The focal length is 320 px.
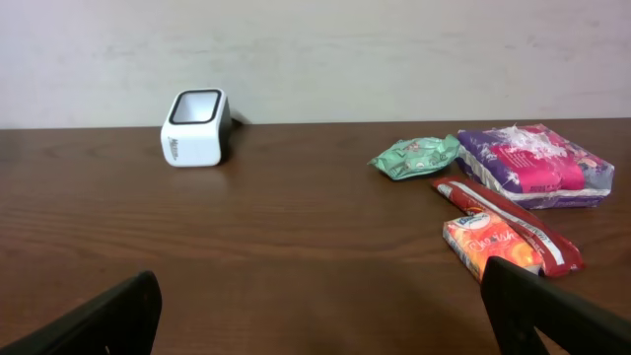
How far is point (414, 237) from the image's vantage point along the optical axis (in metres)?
0.344

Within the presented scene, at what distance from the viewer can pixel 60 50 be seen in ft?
1.853

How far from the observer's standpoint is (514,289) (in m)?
0.080

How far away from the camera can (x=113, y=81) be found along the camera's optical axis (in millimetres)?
589

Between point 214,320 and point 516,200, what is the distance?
0.328 metres

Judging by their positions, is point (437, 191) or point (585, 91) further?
point (585, 91)

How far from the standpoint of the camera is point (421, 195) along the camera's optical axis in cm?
40.6

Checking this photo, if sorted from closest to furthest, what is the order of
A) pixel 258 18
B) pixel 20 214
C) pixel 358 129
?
1. pixel 20 214
2. pixel 258 18
3. pixel 358 129

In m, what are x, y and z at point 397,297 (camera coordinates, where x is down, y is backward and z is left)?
(0.107, -0.282, -0.075)

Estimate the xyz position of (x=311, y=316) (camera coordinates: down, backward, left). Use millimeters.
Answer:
(119, -271, 1)

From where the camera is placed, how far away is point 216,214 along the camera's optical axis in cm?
39.3

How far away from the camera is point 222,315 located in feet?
0.905

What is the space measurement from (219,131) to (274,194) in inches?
5.21

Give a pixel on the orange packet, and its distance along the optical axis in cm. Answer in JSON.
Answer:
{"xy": [489, 243], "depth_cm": 29.0}

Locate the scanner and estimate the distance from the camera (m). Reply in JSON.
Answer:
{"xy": [195, 127], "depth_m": 0.455}

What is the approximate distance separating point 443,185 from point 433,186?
0.029 m

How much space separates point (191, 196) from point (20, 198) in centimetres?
24.6

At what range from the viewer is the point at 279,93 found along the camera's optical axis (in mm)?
584
